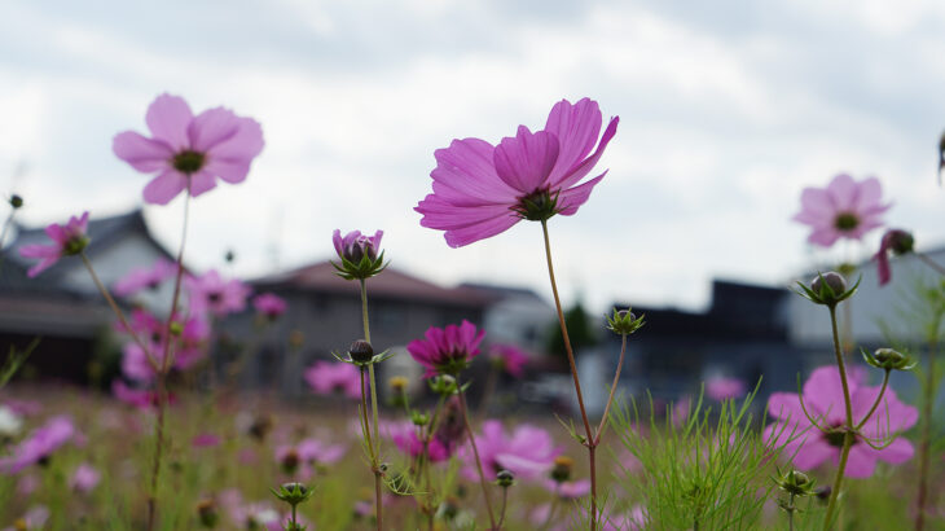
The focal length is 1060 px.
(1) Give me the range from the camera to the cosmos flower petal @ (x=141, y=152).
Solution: roughly 55.9 centimeters
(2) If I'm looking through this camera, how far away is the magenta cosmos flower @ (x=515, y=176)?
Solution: roughly 38.9 centimeters
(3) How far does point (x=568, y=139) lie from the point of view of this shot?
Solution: roughly 38.7 centimeters
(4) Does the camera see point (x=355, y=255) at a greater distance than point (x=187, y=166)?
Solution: no
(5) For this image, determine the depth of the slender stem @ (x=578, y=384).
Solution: roughly 34.3 centimeters
